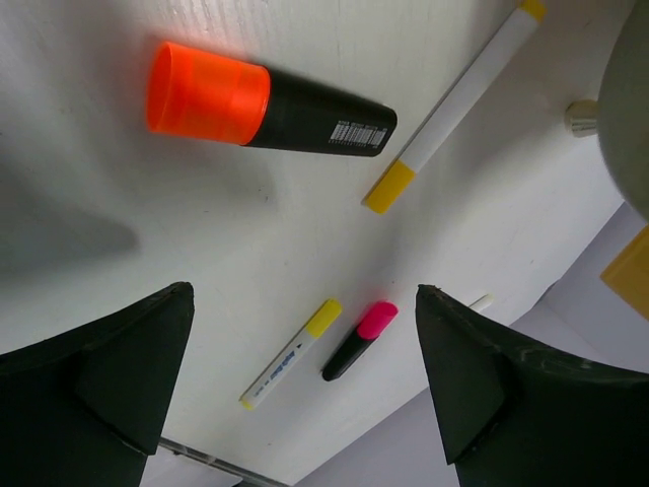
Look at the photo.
[request] Identify whichever of the point at x=441, y=209 and the white pen at x=456, y=102 lies farther from the camera.
Options: the point at x=441, y=209 | the white pen at x=456, y=102
[reply] the point at x=441, y=209
[request] Which is further into the scene, the point at x=21, y=242 or the point at x=246, y=335?
Options: the point at x=21, y=242 | the point at x=246, y=335
[reply] the point at x=246, y=335
[request] What depth would a depth sensor at the camera report for the point at x=457, y=82?
Options: 13.7 centimetres | 6.7 centimetres | 9.6 centimetres | 19.7 centimetres
[reply] 19.7 centimetres
[request] From the camera's point of view, which is nearer: the point at x=480, y=400 or the point at x=197, y=423?
Options: the point at x=197, y=423 | the point at x=480, y=400
[reply] the point at x=480, y=400
[request] From this vantage point, how far off is the point at x=154, y=371?
Options: 11.5 centimetres | 5.6 centimetres
[reply] 11.5 centimetres
[request] How far apart, point to point, are the point at x=480, y=400 and the white pen at x=456, y=102?
Options: 7.9 centimetres | 15.5 centimetres | 30.5 centimetres
[reply] 15.5 centimetres
[request] Give an estimate of the distance between the point at x=154, y=371 and the point at x=246, y=335.
Options: 28.3 centimetres | 14.5 centimetres
[reply] 14.5 centimetres
